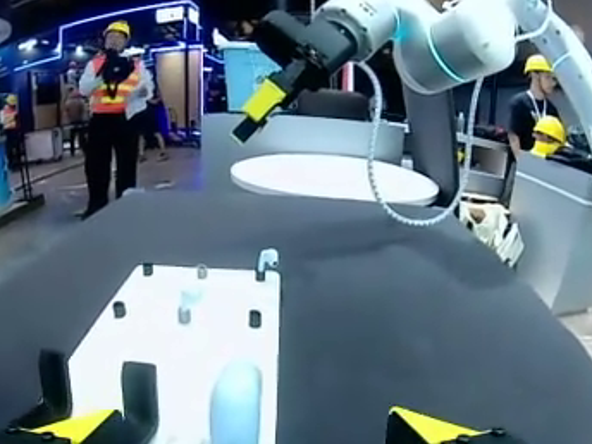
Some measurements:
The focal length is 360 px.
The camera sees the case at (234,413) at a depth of 5.3 inches.
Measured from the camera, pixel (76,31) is 183.8 inches away.
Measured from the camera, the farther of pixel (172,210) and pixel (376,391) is pixel (172,210).
